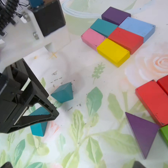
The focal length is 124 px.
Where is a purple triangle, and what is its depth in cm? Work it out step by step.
Location: (142, 132)
Edges: (134, 136), (158, 125)
Size in the image = sqrt((158 - 134)**2 + (136 - 125)**2) = 26 px
Real size ~ 3.1 cm
Distance = focal length * real size / size in the image = 124 * 3.1 / 26 = 14.8 cm
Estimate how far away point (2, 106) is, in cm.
13.5
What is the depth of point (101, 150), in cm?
19.2
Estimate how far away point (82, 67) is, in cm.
27.0
